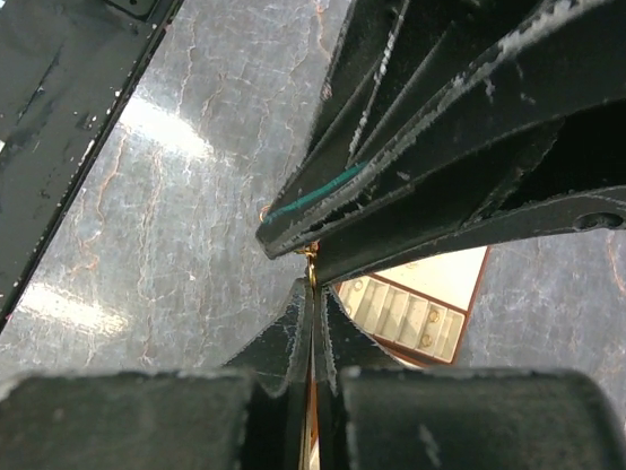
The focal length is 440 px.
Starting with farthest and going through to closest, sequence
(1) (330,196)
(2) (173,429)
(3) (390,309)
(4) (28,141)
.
(3) (390,309) > (4) (28,141) > (1) (330,196) > (2) (173,429)

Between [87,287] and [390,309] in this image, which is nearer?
[87,287]

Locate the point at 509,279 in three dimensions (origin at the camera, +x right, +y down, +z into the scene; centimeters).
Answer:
(23.5, 5.3, 52.4)

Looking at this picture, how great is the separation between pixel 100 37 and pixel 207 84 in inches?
4.05

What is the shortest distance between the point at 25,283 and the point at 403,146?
40.5 centimetres

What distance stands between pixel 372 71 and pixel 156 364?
14.75 inches

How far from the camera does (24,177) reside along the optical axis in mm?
387

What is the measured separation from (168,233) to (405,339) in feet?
0.86

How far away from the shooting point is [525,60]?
0.07 meters

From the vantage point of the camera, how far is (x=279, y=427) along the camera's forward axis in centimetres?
4.7

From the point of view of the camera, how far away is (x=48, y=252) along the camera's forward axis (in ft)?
1.28

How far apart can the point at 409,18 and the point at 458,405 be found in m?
0.09

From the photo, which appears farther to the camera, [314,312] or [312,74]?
[312,74]

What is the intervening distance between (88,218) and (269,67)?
23.0 cm

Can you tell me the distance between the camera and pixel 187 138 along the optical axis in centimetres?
42.9

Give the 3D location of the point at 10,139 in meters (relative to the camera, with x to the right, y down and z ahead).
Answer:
(-0.263, -0.083, 0.384)

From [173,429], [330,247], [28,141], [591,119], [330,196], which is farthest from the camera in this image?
[28,141]

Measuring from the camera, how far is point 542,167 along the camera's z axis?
0.303 ft

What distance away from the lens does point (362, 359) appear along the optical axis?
0.08 m

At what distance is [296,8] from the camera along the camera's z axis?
465 millimetres

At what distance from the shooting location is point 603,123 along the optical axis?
0.272 ft

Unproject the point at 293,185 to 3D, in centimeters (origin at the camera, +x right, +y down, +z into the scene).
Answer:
(-0.5, -1.3, 11.7)

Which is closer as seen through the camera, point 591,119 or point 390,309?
point 591,119
